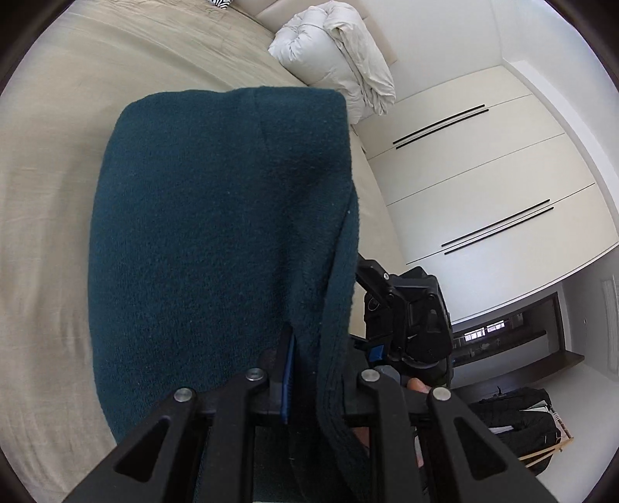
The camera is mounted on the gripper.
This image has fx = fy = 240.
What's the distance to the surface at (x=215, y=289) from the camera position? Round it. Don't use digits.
Thirteen centimetres.
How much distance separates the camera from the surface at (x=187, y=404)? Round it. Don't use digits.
Six centimetres.
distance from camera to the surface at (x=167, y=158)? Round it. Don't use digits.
Thirteen centimetres.
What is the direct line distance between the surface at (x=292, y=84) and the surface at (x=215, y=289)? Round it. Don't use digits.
Eighty-seven centimetres.
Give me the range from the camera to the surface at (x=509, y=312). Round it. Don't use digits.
One hundred fifteen centimetres.
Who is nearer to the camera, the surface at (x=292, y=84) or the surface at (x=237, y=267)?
The surface at (x=237, y=267).
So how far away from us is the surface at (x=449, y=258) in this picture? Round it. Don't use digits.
One hundred forty-seven centimetres.
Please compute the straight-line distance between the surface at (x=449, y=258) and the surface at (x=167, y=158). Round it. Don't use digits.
One hundred seventy-two centimetres.
